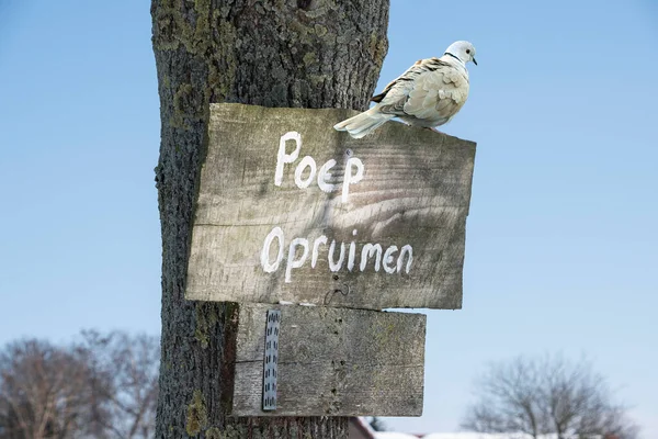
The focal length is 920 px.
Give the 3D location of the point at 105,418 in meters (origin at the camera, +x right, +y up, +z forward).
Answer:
(-11.47, -10.23, 47.44)

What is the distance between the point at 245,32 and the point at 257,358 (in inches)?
41.7

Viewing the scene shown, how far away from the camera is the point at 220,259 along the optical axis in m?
2.65

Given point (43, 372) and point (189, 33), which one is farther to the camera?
point (43, 372)

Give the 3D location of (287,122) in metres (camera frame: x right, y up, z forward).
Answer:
(-0.12, 0.29, 2.75)

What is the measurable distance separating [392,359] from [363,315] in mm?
194

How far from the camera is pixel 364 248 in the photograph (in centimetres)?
291

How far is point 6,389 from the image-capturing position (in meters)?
46.3

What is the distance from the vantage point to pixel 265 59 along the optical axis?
2.98 meters

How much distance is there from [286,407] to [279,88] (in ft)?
3.32

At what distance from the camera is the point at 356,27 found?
3115 millimetres

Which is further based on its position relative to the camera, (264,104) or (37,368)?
(37,368)

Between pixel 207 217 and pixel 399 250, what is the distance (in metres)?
0.69

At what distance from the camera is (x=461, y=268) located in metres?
3.18

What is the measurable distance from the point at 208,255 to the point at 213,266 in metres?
0.03

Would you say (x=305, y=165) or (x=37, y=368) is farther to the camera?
(x=37, y=368)

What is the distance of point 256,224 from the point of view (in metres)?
2.69

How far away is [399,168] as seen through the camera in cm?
296

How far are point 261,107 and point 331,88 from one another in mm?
416

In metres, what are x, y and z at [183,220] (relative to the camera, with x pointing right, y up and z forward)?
(-0.48, 0.00, 3.04)

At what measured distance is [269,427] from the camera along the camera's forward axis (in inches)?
111
